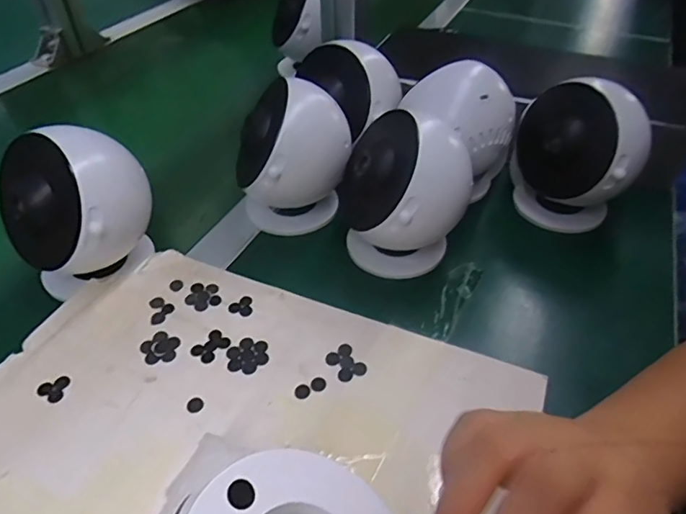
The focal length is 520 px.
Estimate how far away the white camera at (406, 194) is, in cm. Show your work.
Edge pixels: (403, 108), (403, 278)
Real span ≈ 13.5 cm
Span in pixels = 278 - 108 = 170 px
Depth = focal length · real span / span in pixels = 520 · 13.5 / 170 = 41.3 cm
